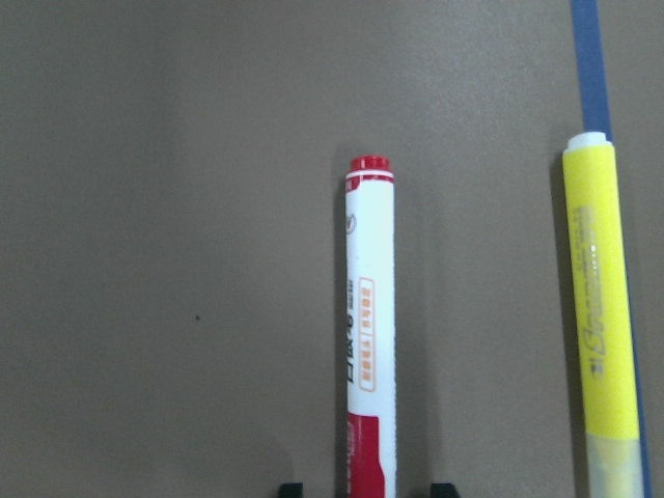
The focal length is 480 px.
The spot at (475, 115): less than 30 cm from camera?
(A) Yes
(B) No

(A) Yes

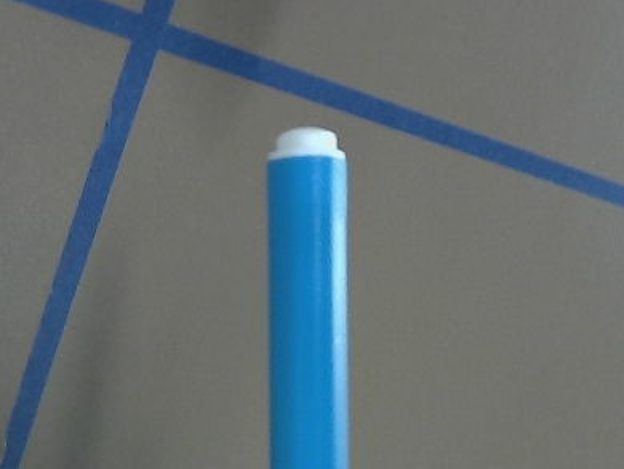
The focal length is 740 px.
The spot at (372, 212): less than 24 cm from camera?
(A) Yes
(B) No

(B) No

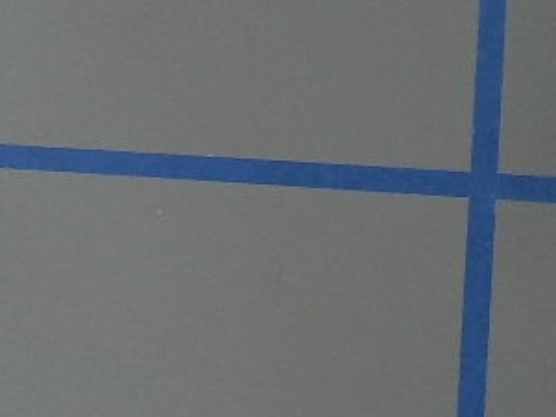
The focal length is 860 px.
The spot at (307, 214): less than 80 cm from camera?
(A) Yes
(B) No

(A) Yes

